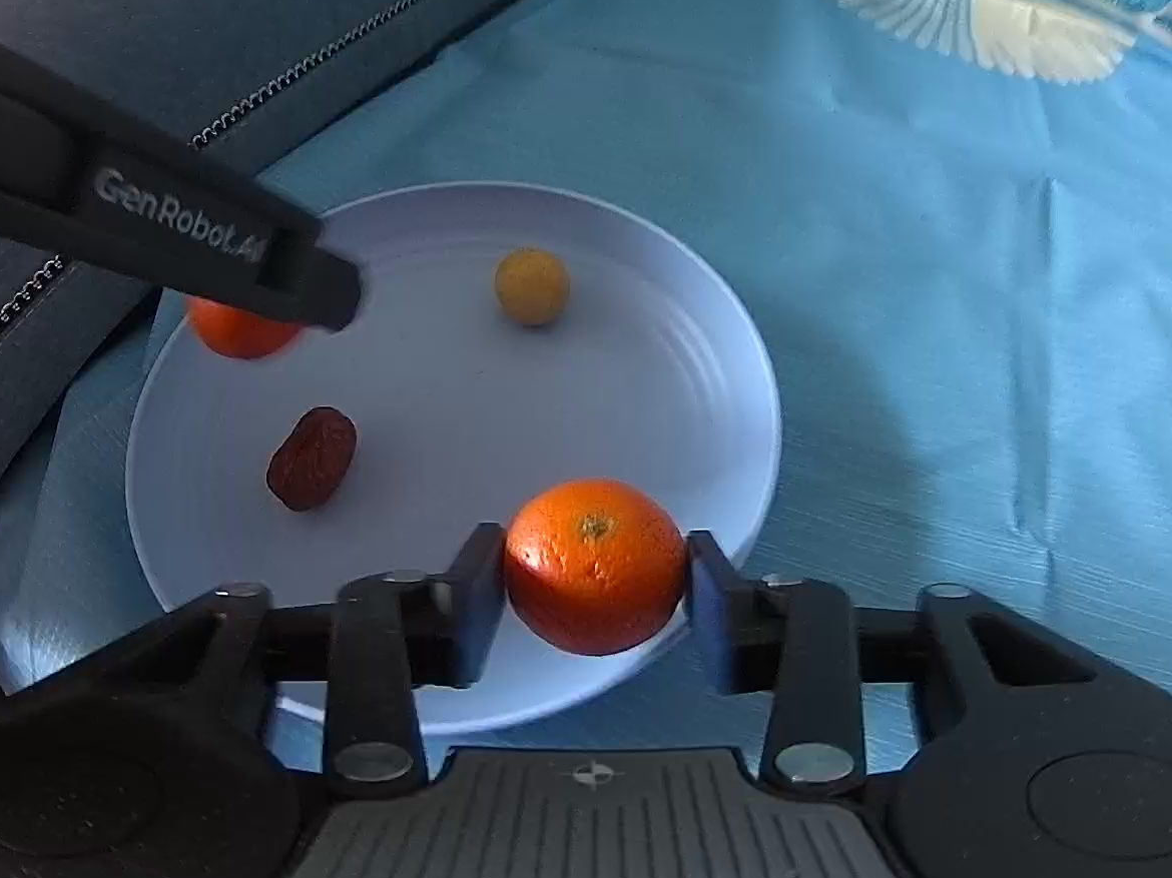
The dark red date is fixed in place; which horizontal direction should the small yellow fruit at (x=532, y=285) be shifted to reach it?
left
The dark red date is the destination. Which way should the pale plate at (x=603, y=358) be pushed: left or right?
left
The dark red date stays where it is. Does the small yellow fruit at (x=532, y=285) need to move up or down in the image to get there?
down
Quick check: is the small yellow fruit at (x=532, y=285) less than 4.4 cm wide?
yes
